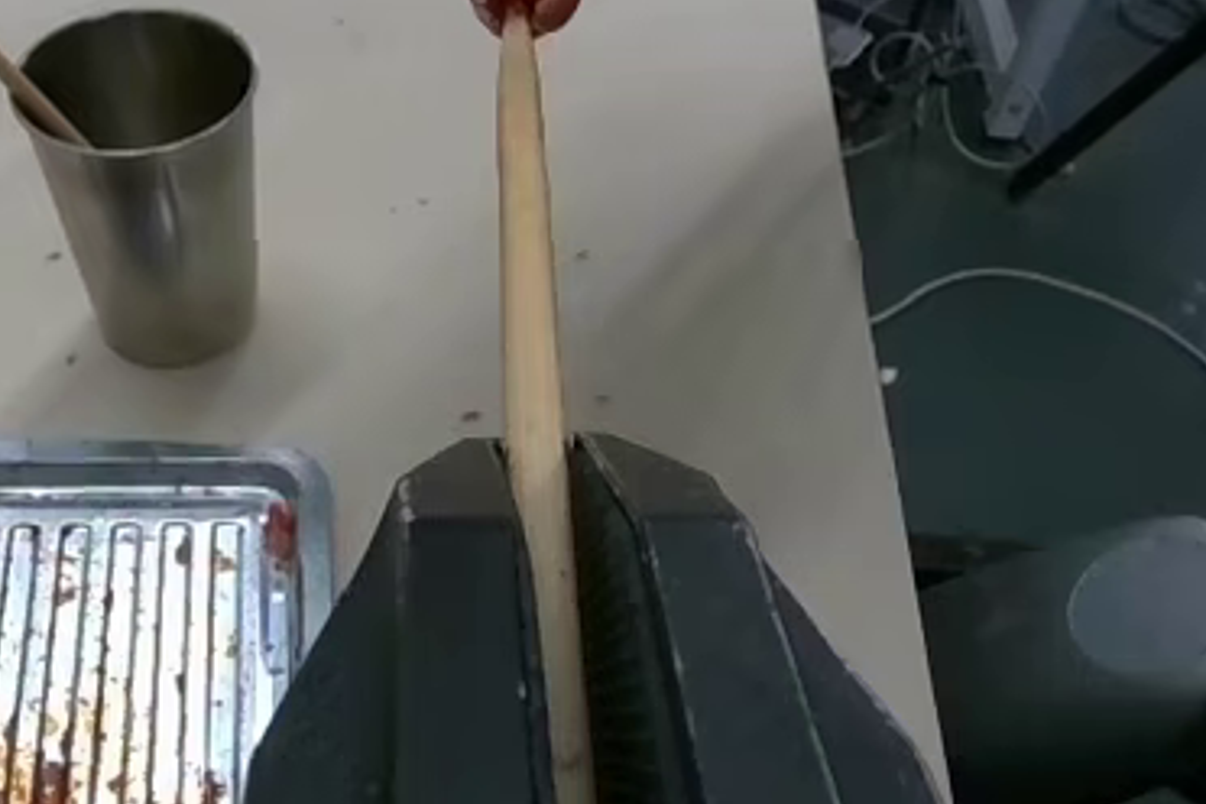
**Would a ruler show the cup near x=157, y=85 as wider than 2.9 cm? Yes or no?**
yes

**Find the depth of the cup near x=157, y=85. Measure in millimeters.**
338 mm

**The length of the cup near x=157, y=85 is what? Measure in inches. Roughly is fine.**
4 in

